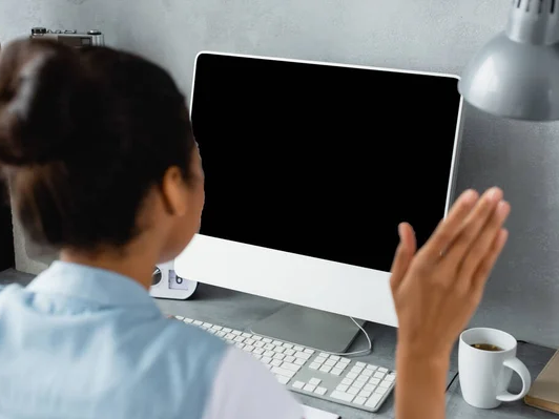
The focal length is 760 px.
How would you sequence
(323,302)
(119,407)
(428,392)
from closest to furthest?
(119,407) → (428,392) → (323,302)

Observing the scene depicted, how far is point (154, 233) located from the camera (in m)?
0.74

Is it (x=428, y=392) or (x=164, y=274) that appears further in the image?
(x=164, y=274)

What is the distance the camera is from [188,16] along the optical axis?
1.44 m

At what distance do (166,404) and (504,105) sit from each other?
0.44 m

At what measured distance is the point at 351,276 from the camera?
3.91ft

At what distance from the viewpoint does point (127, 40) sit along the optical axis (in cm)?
151

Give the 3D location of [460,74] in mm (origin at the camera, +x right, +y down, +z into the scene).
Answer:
(291, -218, 1216)

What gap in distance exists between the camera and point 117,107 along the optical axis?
646 millimetres

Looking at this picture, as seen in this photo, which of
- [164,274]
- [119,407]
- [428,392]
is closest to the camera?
[119,407]

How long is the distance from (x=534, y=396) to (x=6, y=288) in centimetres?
76

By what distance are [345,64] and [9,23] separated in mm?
851

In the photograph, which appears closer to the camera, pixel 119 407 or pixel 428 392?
pixel 119 407

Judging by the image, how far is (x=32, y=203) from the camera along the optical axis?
2.23 ft

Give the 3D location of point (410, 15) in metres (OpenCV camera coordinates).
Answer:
(0.21, -0.32, 1.23)

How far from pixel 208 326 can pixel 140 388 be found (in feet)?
2.34

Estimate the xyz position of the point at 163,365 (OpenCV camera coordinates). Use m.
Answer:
(-0.10, 0.13, 0.63)

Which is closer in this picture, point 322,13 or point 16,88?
point 16,88

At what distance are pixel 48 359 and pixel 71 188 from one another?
0.15m

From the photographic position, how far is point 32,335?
650mm

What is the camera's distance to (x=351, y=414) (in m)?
1.08

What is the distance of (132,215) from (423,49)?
27.9 inches

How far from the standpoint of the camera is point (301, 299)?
124 cm
